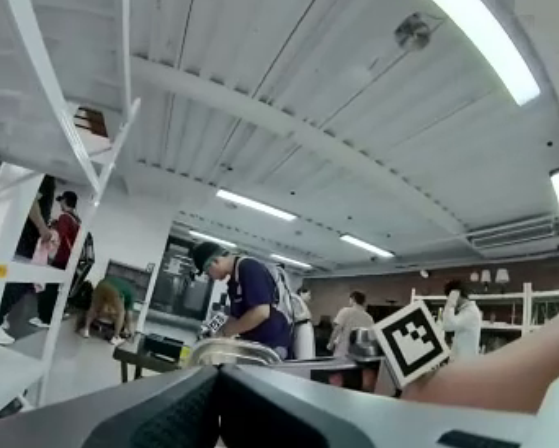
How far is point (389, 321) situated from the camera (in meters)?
0.234

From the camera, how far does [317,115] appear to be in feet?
7.720

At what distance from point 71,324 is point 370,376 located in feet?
12.850

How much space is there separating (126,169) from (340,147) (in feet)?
10.602

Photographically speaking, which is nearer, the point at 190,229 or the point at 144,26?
the point at 144,26

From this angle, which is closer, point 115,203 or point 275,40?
point 275,40

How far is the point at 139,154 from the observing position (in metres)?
3.301

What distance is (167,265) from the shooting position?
4.241 meters

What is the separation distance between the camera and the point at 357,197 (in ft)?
11.950

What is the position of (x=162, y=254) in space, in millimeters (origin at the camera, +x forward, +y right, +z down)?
(4244, -2174, 553)

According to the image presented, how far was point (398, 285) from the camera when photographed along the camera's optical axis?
188.24 inches

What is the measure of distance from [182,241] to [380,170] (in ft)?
11.499

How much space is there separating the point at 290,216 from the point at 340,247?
1.902m

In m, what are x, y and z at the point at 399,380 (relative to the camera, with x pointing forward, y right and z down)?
(0.202, 0.118, 0.139)

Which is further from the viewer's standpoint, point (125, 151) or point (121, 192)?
point (121, 192)

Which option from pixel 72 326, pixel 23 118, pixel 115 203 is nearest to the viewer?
pixel 23 118

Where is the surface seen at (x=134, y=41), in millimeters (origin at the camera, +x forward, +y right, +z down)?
(1618, -1116, -1593)

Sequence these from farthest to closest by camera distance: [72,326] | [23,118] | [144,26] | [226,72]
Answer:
[72,326] > [226,72] > [144,26] > [23,118]

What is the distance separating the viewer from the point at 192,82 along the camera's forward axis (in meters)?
1.945

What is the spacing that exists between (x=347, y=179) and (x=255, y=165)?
1207 mm

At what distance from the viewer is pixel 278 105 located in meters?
2.302

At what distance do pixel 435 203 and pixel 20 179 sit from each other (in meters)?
4.211

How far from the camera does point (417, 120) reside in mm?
2166
